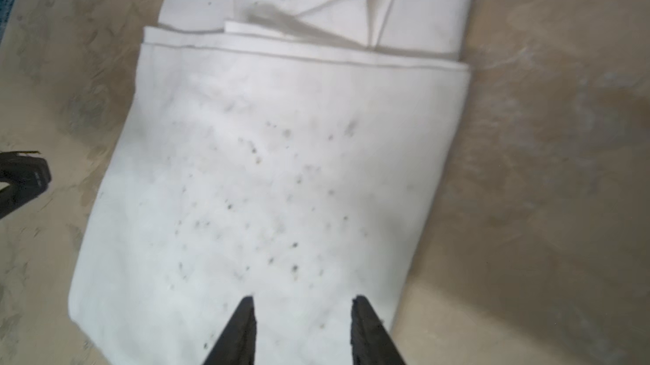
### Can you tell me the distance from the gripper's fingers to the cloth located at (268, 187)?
84 millimeters.

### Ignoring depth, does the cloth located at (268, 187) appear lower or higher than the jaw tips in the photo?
Higher.

